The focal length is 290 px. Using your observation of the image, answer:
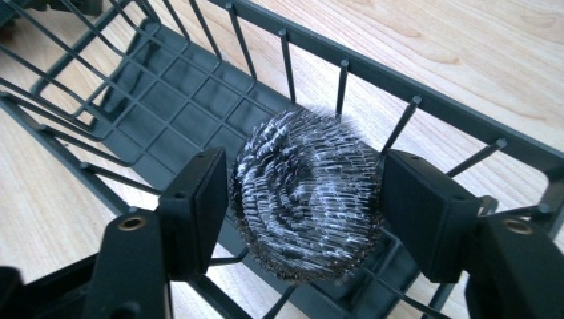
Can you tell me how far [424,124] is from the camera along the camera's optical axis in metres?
0.192

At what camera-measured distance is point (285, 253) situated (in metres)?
0.082

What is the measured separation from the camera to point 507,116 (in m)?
0.186

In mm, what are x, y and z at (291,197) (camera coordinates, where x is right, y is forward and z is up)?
(3, 84, -11)

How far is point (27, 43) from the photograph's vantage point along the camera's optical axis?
0.264 m

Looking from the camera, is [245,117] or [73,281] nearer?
[73,281]

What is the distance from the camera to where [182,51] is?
0.196m

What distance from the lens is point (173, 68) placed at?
0.196 m

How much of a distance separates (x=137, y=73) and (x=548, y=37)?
285 mm

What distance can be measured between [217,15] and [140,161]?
13.9 centimetres

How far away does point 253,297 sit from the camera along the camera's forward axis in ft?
0.569

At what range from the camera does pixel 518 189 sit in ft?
0.566

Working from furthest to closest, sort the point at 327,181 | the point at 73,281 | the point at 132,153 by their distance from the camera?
the point at 132,153 → the point at 327,181 → the point at 73,281

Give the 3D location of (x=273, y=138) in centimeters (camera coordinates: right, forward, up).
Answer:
(-0.3, 9.0, 0.6)

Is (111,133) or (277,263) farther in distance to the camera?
(111,133)

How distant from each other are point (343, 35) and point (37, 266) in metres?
0.276

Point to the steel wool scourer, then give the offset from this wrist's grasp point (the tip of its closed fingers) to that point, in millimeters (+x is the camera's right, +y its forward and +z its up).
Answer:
(306, 194), offset (-2, -29, -4)

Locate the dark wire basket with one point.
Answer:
(173, 100)
